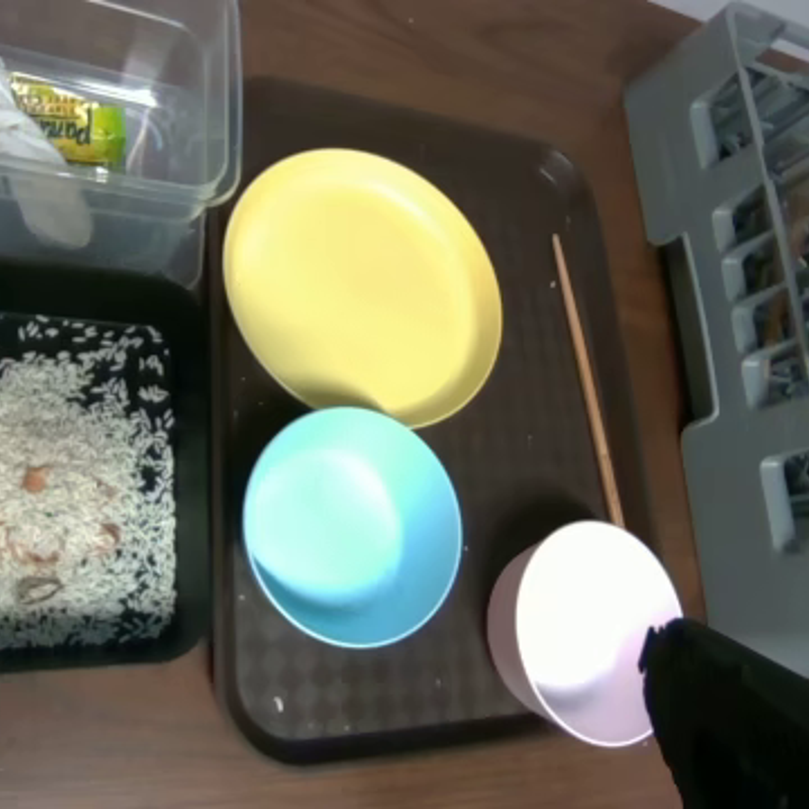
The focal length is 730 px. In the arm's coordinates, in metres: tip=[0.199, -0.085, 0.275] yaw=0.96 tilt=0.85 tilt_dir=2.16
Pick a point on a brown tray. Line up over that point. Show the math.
Brown tray: at (322, 704)
Going straight down, the gripper lands at: (73, 649)
Offset right in the image: about 0.127 m
Offset up in the image: about -0.026 m
Image right, in the arm's axes = (cos(yaw), sin(yaw)) = (cos(0.96), sin(0.96)) = (0.574, 0.819)
Image up, in the arm's axes = (-sin(yaw), cos(yaw)) = (-0.819, 0.574)
Move = offset right * image right + offset up * image up = 0.127 * (0.574, 0.819) + (-0.026) * (-0.819, 0.574) = (0.094, 0.089) m
Goal = tip + move = (0.199, -0.085) + (0.094, 0.089) = (0.293, 0.004) m
Length of the move = sqrt(0.094^2 + 0.089^2) = 0.129 m
Lined up before moving (within 0.02 m)? 0.129 >= 0.02, so no
